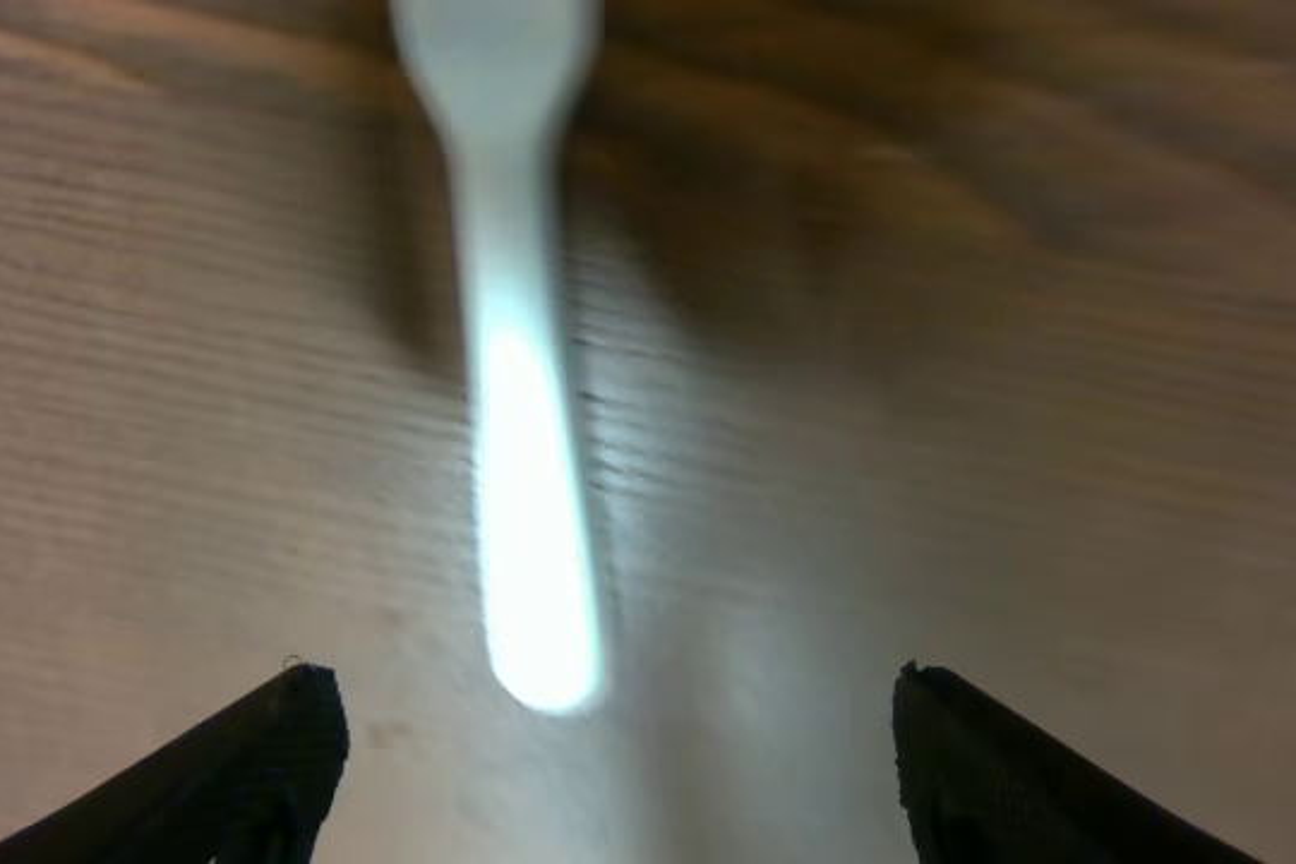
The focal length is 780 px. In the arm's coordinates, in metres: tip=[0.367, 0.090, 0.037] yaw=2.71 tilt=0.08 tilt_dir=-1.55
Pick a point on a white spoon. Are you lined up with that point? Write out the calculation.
White spoon: at (495, 51)
Going straight down, the gripper lands at: (614, 514)
Error right in the picture ~ -0.019 m
Error up in the picture ~ 0.076 m
Picture right, in the arm's axes = (cos(yaw), sin(yaw)) = (cos(2.71), sin(2.71)) = (-0.908, 0.418)
Picture up, in the arm's axes = (-sin(yaw), cos(yaw)) = (-0.418, -0.908)
Move = error right * picture right + error up * picture up = -0.019 * (-0.908, 0.418) + 0.076 * (-0.418, -0.908) = (-0.015, -0.077) m
Target = tip + move = (0.367, 0.090) + (-0.015, -0.077) = (0.352, 0.013) m
Length of the move = sqrt((-0.015)**2 + (-0.077)**2) = 0.078 m
Lined up (within 0.02 m)? 0.078 >= 0.02, so no
